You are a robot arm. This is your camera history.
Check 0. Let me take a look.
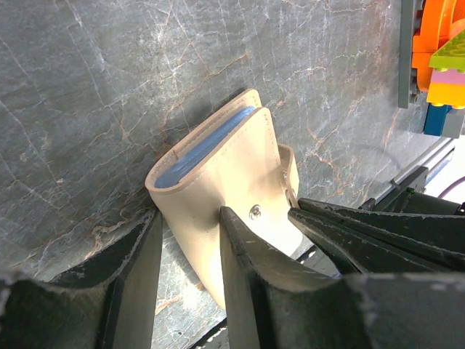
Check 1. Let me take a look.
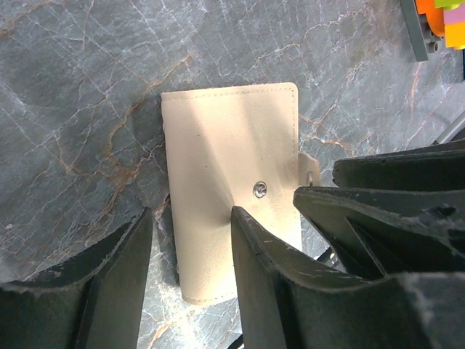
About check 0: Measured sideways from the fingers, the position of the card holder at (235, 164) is 2.2 cm to the right.
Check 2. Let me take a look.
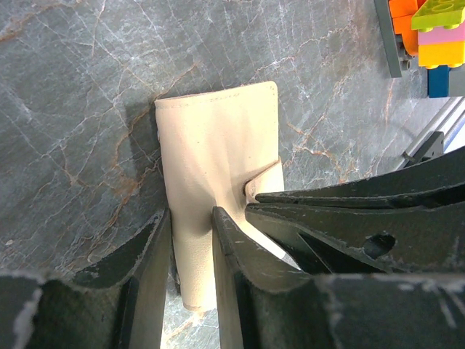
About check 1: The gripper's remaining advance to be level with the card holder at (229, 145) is 2.4 cm.
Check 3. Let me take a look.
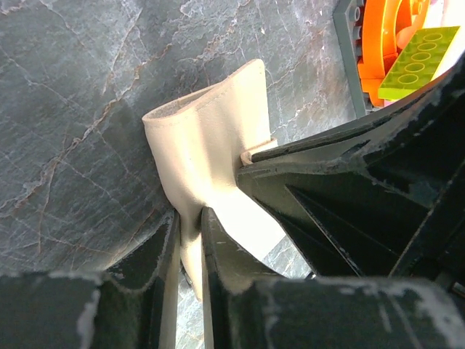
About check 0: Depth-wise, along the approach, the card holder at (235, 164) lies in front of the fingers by 1.5 cm.
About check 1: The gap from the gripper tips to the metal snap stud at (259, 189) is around 3.9 cm.
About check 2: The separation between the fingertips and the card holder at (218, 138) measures 3.8 cm.
